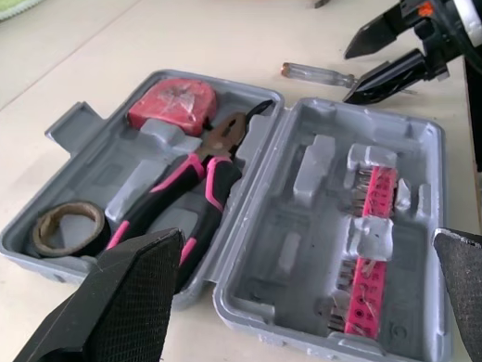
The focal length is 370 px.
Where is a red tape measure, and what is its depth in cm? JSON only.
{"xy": [171, 101], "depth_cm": 28.8}
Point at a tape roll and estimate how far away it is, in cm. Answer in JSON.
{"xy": [67, 226], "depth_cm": 22.5}
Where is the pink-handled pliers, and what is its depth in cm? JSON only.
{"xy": [178, 188], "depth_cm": 24.3}
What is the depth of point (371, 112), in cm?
28.8
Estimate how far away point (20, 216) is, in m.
0.212
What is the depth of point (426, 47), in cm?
29.4
